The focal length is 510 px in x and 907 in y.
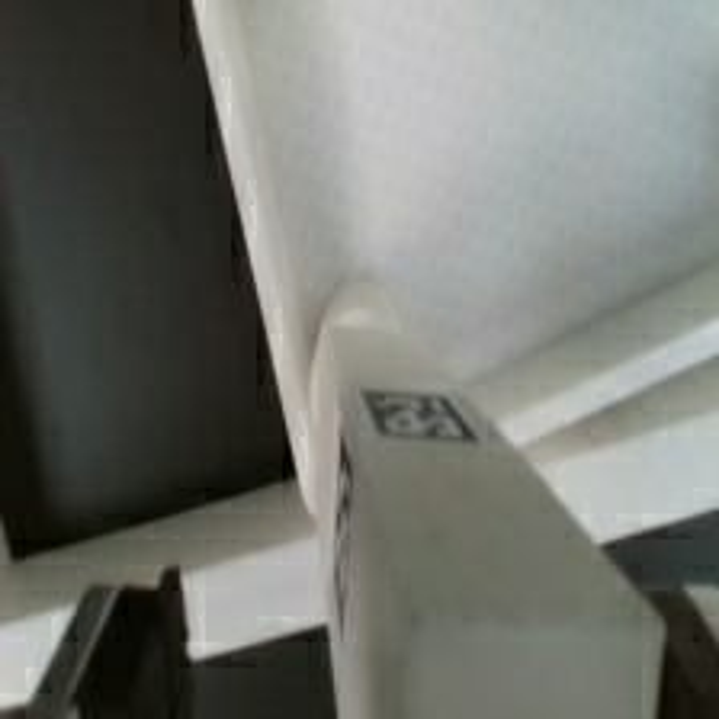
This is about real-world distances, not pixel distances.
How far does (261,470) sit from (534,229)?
0.390 ft

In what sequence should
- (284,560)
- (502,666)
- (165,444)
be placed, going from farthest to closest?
(165,444) → (284,560) → (502,666)

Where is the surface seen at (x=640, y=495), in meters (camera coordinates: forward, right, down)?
(0.173, 0.094, 0.027)

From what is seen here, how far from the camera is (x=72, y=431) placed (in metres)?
0.207

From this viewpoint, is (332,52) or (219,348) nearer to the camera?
(332,52)

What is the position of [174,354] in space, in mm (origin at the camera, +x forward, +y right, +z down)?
(200, -75, 0)

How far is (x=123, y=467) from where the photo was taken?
0.687 ft

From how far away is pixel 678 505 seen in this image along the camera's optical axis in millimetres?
173

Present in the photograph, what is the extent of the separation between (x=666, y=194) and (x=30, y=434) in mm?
251

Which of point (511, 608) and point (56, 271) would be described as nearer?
point (511, 608)

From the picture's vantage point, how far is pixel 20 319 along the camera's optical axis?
0.200m

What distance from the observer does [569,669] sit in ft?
0.183

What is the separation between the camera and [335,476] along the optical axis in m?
0.101

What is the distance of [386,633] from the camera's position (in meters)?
0.062

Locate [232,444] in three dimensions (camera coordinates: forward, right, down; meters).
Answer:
(0.206, -0.054, 0.021)

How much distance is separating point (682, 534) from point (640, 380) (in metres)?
0.065

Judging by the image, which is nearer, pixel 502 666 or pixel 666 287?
pixel 502 666

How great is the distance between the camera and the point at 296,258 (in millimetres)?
189

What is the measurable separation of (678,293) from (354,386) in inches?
5.45

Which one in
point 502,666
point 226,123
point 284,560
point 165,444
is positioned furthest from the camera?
point 165,444

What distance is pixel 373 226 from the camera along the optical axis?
7.34 inches

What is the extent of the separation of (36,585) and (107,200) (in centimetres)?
9.2

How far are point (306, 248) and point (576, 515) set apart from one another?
10.9 cm
